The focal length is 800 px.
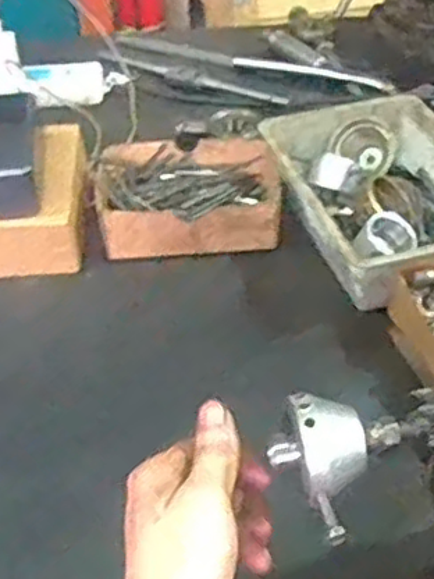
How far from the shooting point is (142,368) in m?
0.664

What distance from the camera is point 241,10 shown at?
231.9 centimetres

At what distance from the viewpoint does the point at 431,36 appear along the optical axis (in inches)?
42.41

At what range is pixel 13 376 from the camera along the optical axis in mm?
670

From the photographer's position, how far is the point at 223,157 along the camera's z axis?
84.0cm

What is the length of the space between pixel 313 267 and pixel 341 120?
0.199 meters

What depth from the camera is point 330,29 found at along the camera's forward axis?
1.098 meters

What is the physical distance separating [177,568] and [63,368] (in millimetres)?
373

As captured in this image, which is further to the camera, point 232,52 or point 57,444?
point 232,52

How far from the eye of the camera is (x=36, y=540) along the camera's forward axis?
21.11 inches

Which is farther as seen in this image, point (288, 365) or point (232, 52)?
point (232, 52)

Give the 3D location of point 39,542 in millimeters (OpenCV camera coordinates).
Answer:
(-121, 172, 535)

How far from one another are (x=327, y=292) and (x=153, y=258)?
0.166 m

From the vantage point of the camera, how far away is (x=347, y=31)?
1099 millimetres

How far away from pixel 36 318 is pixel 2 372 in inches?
2.77

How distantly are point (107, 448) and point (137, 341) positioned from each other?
0.116 m

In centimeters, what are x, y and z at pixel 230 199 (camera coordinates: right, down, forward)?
(1.3, -8.7, 79.3)

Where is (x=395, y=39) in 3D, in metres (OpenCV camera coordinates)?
(0.240, -0.332, 1.091)

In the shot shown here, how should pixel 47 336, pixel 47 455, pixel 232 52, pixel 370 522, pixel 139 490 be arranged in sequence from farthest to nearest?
pixel 232 52, pixel 47 336, pixel 47 455, pixel 370 522, pixel 139 490

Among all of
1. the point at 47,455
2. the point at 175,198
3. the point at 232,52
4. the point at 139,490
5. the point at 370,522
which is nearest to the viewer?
the point at 139,490

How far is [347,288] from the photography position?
2.369 feet

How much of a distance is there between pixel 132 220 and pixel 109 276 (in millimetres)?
59
